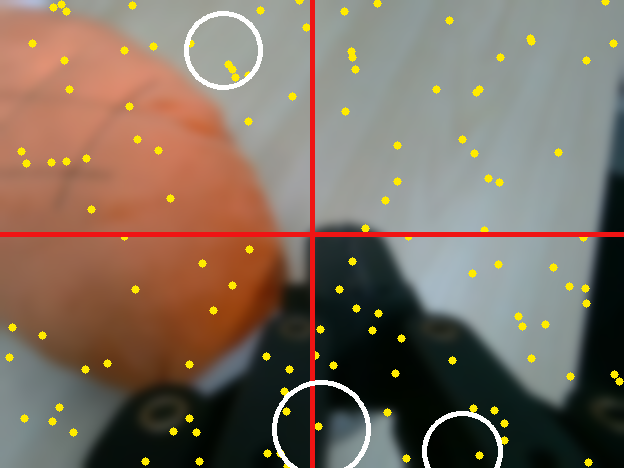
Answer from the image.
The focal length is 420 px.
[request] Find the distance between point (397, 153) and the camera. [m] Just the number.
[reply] 0.174
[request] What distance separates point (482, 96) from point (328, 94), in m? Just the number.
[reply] 0.075
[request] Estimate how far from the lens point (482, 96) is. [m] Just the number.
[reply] 0.197
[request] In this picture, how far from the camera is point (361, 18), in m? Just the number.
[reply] 0.201
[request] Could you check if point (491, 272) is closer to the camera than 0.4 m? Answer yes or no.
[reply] yes
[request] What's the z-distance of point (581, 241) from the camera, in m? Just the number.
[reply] 0.176
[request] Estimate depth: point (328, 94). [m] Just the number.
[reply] 0.179
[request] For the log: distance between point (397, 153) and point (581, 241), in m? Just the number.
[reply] 0.085
